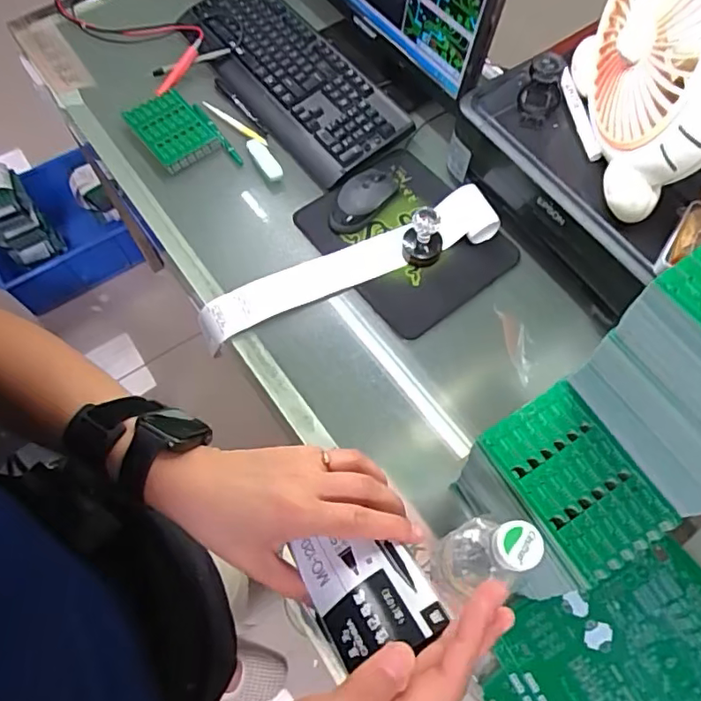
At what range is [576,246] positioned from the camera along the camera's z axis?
66.1 centimetres

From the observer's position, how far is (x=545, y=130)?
66.8 cm

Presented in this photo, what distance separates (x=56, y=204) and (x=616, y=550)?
5.621 feet

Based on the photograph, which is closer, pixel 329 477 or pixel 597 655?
pixel 329 477

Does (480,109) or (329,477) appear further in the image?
(480,109)

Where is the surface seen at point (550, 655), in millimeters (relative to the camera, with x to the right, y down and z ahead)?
(188, 287, 524)

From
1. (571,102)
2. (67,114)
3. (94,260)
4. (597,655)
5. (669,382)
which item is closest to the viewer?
(669,382)

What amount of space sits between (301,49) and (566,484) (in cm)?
74.9

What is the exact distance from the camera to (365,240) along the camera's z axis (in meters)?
0.743

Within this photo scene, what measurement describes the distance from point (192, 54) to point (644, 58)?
2.172 ft

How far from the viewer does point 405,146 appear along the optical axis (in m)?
0.809

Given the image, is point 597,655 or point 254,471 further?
point 597,655

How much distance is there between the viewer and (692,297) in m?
0.301

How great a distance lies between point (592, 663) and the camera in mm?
522

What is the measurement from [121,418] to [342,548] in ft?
0.546

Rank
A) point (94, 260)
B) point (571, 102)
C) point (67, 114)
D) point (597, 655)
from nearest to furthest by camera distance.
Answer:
point (597, 655)
point (571, 102)
point (67, 114)
point (94, 260)

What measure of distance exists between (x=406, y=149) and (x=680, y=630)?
66.7 cm

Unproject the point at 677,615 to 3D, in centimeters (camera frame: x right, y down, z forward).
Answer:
(31.6, 25.7, 53.9)

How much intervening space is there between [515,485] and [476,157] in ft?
1.551

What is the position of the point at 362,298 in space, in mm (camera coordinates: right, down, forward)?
(15, -66, 716)

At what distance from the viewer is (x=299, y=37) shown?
2.828ft

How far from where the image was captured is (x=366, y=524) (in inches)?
13.35

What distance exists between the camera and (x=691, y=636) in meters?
0.531
